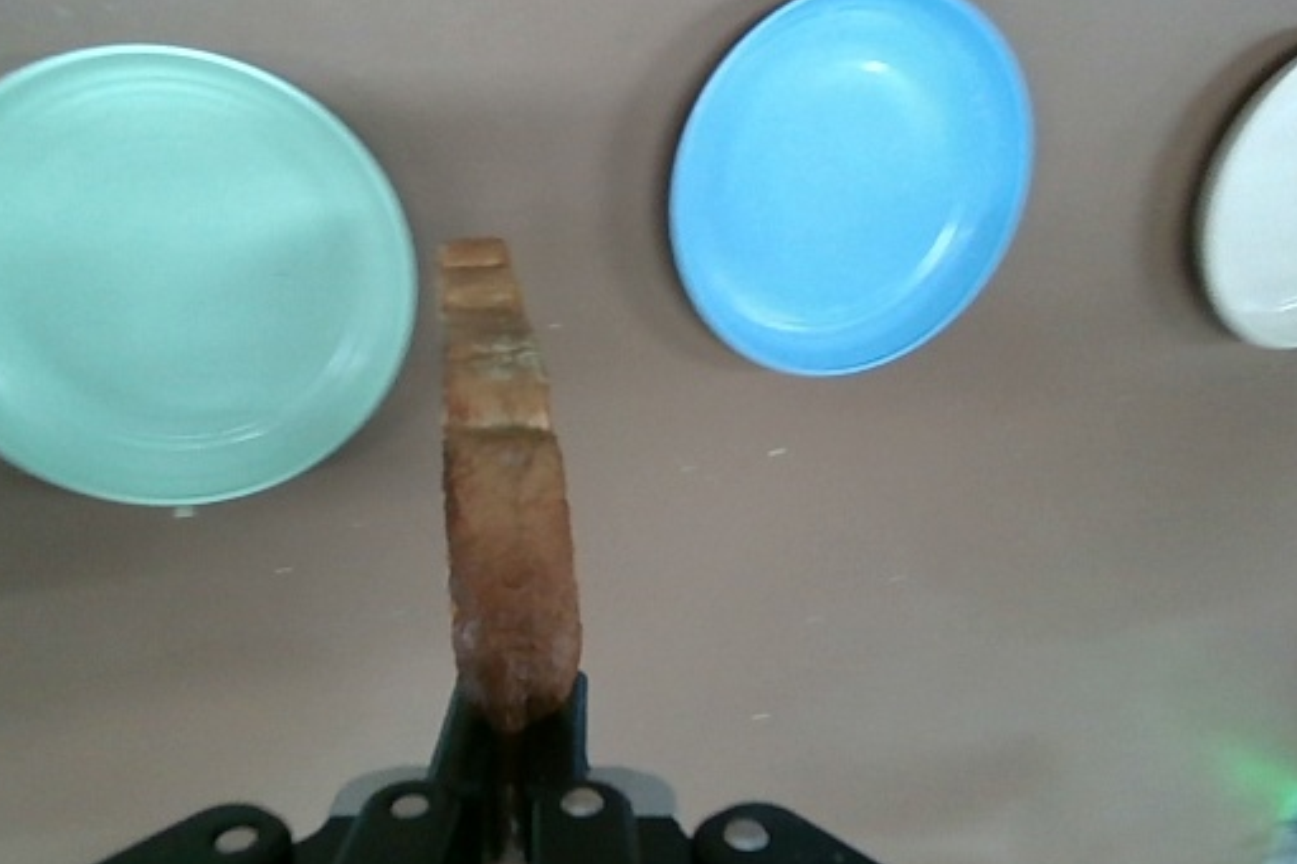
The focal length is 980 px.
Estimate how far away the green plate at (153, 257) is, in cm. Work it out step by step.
Physical size ≈ 19.8 cm
Opposite edges: (153, 46), (153, 502)
Size in the image = 502 − 46 = 456 px
Distance from the camera = focal length × physical size / size in the image = 980 × 19.8 / 456 = 42.6 cm
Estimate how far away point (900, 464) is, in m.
0.58
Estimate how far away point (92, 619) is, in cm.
47.2
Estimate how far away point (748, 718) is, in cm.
62.7
